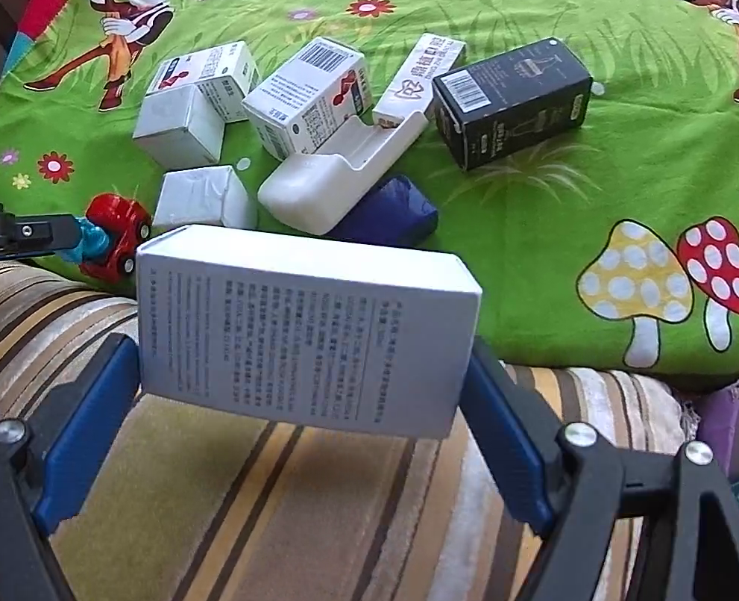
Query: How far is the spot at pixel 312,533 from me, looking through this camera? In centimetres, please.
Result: Approximately 11.8 centimetres.
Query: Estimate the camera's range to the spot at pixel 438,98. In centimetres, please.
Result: Approximately 21.8 centimetres.
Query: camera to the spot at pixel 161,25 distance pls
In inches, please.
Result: Approximately 14.5 inches.
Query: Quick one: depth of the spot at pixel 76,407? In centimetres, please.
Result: Approximately 7.8 centimetres.
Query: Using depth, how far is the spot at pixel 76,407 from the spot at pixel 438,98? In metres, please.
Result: Approximately 0.211 metres.
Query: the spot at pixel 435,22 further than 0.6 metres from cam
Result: No.
